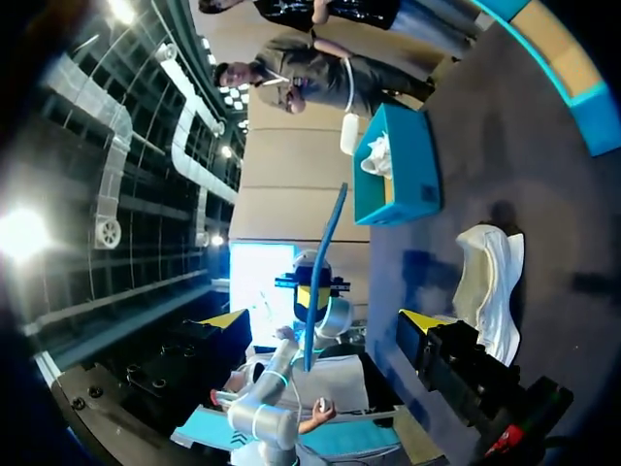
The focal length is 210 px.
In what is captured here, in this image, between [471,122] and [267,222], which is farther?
[267,222]

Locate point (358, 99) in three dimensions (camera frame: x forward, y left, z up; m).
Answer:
(1.064, -0.215, 0.879)

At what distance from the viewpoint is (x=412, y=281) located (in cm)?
59.5

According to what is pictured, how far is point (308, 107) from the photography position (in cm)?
222.5

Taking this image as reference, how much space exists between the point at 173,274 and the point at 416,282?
600.9 centimetres

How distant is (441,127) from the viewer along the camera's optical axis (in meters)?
0.41

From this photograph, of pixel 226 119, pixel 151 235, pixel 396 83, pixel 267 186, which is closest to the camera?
pixel 396 83

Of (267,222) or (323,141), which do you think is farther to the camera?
(323,141)

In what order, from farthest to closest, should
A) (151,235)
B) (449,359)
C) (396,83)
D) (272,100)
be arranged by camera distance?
(151,235) → (272,100) → (396,83) → (449,359)

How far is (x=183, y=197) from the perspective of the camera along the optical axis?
179.41 inches

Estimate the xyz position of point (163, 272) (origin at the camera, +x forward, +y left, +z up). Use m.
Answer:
(4.116, 4.249, -0.887)

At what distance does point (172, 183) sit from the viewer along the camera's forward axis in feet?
13.27

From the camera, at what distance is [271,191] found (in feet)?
7.32

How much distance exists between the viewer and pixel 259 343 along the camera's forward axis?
5.856 feet

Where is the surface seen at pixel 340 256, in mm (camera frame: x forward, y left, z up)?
(2129, -163, -189)

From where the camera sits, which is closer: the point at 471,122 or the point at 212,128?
the point at 471,122

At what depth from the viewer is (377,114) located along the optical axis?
507 millimetres

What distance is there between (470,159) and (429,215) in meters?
0.21

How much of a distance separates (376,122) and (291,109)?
0.86 metres

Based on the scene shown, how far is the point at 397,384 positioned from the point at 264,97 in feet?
5.60

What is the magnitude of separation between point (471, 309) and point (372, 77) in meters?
1.27

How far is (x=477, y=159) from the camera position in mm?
310

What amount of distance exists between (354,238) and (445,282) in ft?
5.70
